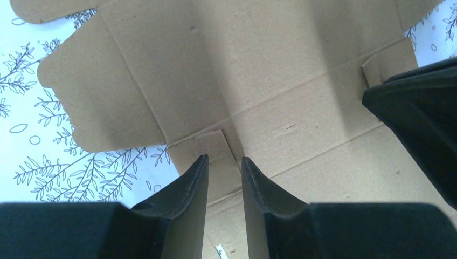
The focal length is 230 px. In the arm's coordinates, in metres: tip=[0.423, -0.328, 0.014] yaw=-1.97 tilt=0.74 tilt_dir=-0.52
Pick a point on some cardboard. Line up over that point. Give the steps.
Cardboard: pixel (226, 78)
Where the gripper would land: (225, 158)
Offset right in the image ≈ 0.001 m
Offset up in the image ≈ 0.052 m
Image right, in the arm's axes = (cos(yaw), sin(yaw)) = (cos(-1.97), sin(-1.97)) = (-0.389, -0.921)
Image up, in the arm's axes = (-sin(yaw), cos(yaw)) = (0.921, -0.389)
Move = offset right * image right + offset up * image up = 0.001 * (-0.389, -0.921) + 0.052 * (0.921, -0.389) = (0.048, -0.021) m
Goal = tip + move = (0.423, -0.328) + (0.048, -0.021) = (0.471, -0.349) m
Distance to move = sqrt(0.048^2 + (-0.021)^2) = 0.052 m
Lined up to begin with (within 0.02 m)? 0.052 >= 0.02, so no
